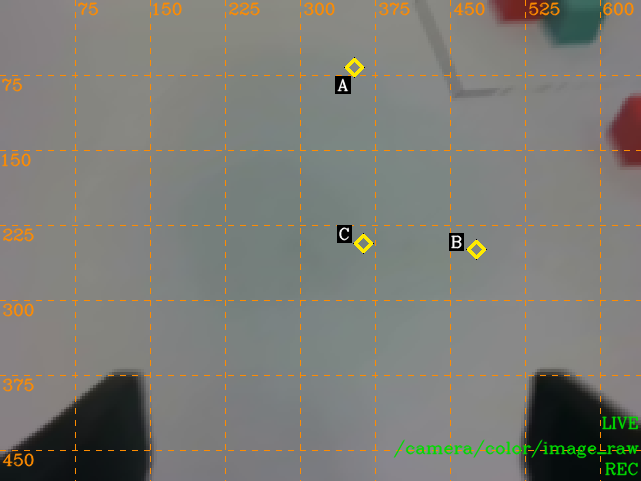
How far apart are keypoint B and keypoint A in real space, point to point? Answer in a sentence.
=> It comes to 214 mm.
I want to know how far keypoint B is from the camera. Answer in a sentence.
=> It's 422 mm away.
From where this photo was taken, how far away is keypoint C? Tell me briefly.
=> Looks like 422 mm.
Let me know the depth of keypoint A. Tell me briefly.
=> Looks like 540 mm.
